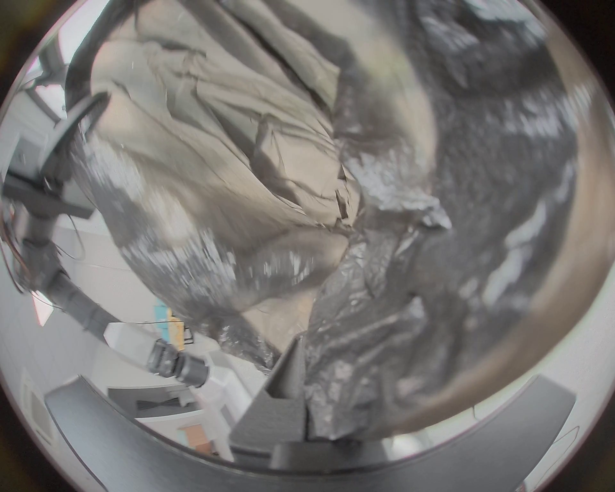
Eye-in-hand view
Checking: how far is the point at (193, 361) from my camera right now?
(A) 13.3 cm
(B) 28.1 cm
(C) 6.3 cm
B
